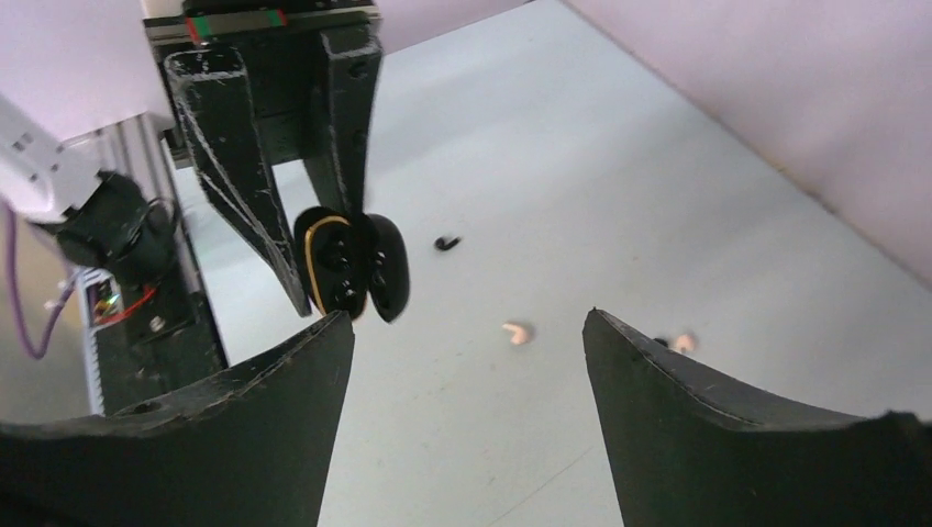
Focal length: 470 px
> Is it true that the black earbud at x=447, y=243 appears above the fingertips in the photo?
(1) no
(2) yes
2
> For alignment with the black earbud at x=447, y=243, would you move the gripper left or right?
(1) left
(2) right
1
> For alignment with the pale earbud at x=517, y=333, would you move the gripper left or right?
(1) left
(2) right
2
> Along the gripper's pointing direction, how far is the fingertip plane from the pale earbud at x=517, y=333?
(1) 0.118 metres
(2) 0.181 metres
2
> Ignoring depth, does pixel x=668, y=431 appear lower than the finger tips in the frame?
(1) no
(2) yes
2
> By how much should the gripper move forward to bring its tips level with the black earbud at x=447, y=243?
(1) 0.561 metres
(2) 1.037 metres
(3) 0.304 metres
3
